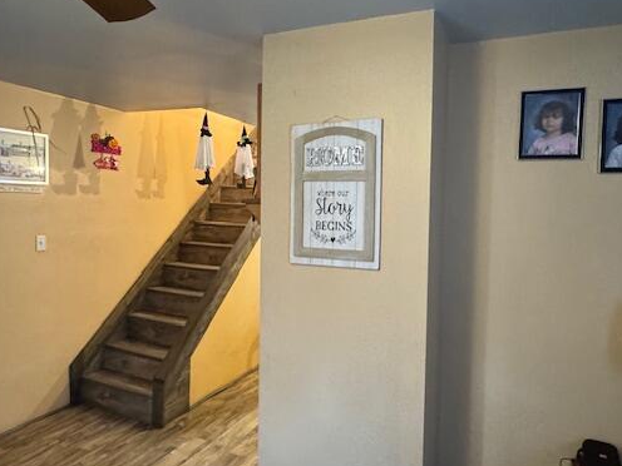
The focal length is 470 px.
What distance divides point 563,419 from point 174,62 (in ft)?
7.39

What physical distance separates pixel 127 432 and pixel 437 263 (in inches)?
93.8

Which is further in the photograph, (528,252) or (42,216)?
(42,216)

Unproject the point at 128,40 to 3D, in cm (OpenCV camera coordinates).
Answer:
(-76, -80, 191)

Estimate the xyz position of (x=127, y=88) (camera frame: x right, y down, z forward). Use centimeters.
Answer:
(-109, -86, 274)

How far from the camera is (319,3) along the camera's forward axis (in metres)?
1.55

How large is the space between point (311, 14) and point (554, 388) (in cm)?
168

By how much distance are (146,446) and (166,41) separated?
92.9 inches

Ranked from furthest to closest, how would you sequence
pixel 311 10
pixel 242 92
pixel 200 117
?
pixel 200 117 > pixel 242 92 > pixel 311 10

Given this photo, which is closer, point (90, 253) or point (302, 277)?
point (302, 277)

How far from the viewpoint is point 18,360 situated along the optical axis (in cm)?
298

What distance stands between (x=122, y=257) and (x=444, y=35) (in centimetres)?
291

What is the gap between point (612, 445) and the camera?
1.75m

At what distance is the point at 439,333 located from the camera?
197 cm

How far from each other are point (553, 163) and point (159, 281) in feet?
10.6

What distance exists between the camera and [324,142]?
177cm

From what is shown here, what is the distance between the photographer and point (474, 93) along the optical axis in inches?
75.1

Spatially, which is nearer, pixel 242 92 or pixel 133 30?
pixel 133 30

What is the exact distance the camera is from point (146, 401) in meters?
3.16

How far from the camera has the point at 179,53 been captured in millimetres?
2055

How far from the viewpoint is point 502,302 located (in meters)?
1.90

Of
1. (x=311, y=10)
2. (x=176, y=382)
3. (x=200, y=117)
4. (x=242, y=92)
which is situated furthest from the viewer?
(x=200, y=117)

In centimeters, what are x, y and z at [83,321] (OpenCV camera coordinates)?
(-167, 65, 341)
